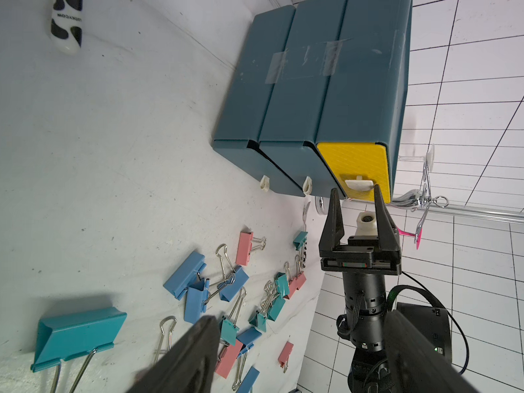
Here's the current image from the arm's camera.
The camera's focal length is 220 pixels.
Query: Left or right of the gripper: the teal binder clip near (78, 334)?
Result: Left.
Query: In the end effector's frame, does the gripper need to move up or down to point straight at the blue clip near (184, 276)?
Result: Down.
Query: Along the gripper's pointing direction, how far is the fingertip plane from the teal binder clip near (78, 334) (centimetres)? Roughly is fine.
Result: 5 centimetres.
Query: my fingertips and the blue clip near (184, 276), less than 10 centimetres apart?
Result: No.
